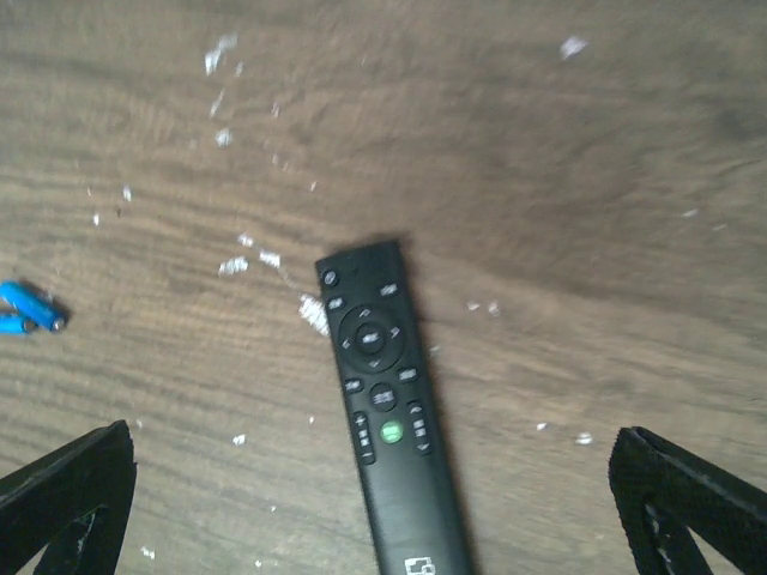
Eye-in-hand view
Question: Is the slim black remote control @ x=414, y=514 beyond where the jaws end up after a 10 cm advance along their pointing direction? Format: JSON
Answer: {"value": false}

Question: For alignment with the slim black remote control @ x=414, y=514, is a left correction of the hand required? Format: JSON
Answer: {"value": false}

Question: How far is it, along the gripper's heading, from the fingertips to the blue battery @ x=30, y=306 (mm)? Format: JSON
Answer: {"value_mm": 149}

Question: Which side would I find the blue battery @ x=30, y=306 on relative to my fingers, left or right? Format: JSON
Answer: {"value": "left"}

